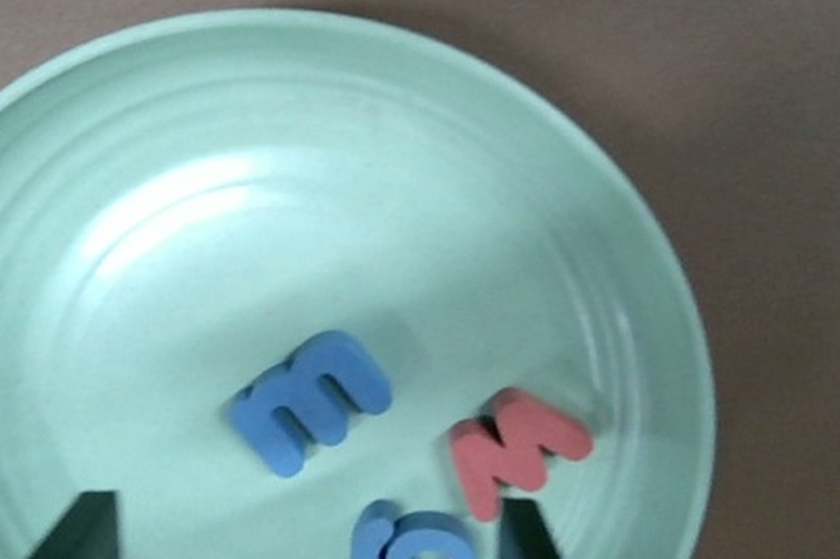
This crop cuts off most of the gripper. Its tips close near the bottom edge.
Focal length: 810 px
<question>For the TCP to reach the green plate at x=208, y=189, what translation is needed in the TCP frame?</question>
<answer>Left 2.6 centimeters / up 7.3 centimeters / forward 3.9 centimeters</answer>
